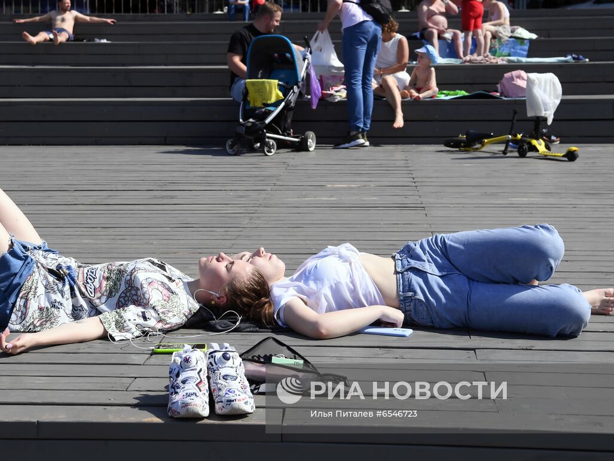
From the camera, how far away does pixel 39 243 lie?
162 inches

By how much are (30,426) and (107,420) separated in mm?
251

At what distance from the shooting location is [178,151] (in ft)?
34.3

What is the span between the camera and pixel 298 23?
15669mm

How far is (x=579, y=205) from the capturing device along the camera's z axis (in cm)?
710

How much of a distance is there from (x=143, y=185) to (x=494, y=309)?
4849 mm

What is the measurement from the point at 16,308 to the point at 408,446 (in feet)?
5.97

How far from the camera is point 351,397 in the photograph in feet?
10.5

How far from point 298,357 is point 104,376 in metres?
0.72

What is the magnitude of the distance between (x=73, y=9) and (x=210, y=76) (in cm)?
1436

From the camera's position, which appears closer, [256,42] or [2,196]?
[2,196]

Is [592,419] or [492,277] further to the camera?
[492,277]

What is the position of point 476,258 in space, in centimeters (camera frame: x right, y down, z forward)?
(71, 12, 393)

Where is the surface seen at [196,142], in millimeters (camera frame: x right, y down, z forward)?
(-1349, -1076, 11215)

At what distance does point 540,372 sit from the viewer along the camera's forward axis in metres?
3.47

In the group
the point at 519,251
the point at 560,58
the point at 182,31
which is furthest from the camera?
the point at 182,31

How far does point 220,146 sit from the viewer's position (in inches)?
436

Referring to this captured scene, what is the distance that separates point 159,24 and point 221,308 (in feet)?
41.7

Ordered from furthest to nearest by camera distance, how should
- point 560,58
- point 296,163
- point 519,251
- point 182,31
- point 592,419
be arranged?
point 182,31 > point 560,58 > point 296,163 > point 519,251 > point 592,419

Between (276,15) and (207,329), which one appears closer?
(207,329)

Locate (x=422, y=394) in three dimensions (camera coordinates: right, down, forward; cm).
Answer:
(40, 56, 322)

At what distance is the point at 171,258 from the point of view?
17.5 ft

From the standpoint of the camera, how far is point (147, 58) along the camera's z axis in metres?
14.6
